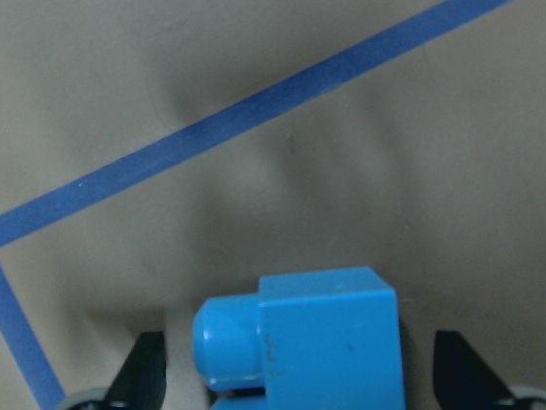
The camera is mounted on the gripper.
The off-center distance of the blue block near <323, 342> from the gripper centerline is 0.3 cm to the right.
